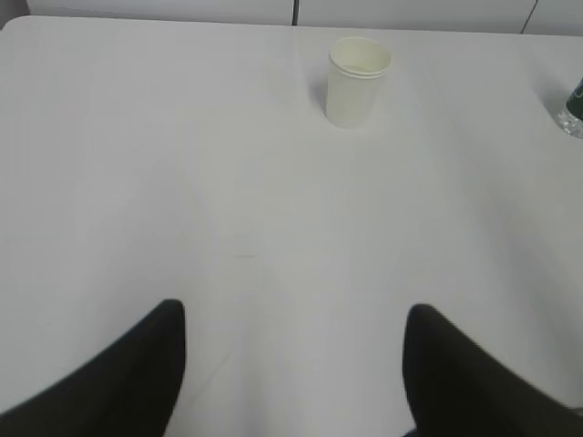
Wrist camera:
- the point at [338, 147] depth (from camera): 52 cm.
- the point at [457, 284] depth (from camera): 41 cm.
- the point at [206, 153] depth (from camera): 49 cm.
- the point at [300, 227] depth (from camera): 43 cm.
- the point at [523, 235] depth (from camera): 45 cm.
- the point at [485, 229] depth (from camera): 45 cm.
